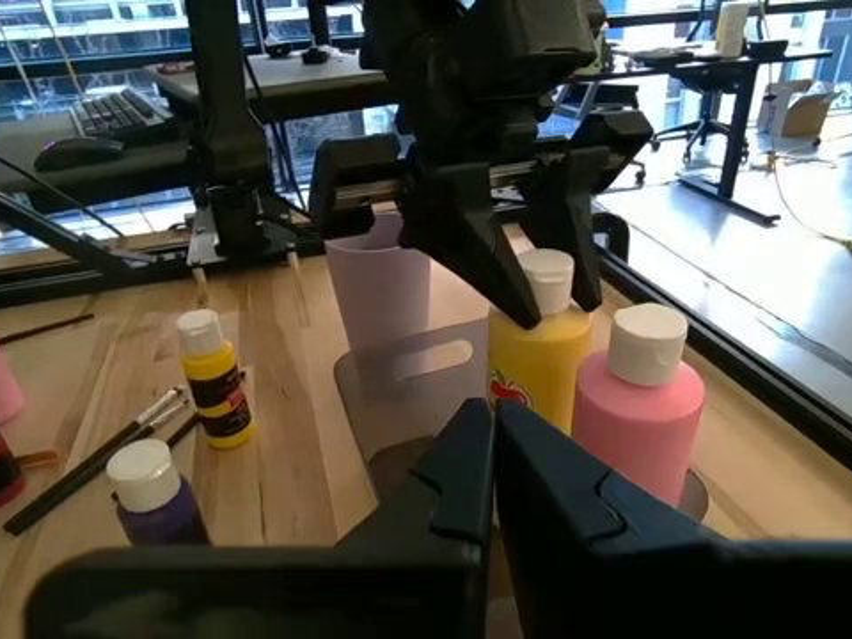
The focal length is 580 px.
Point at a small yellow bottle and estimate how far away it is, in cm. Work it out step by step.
Pixel: (210, 364)
Edge pixels: (194, 310), (233, 445)
Size in pixels = √((233 - 194)² + (445 - 310)²) = 141 px
Real size ≈ 10.1 cm
Distance = focal length · real size / size in pixels = 580 · 10.1 / 141 = 41.5 cm
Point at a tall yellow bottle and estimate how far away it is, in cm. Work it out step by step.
Pixel: (536, 355)
Edge pixels: (489, 325), (587, 348)
Size in pixels = √((587 - 489)² + (348 - 325)²) = 101 px
Real size ≈ 4.8 cm
Distance = focal length · real size / size in pixels = 580 · 4.8 / 101 = 27.6 cm
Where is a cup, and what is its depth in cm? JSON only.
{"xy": [380, 272], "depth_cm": 39.0}
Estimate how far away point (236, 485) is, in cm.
38.1
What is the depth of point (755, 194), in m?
3.27
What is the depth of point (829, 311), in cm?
218.9
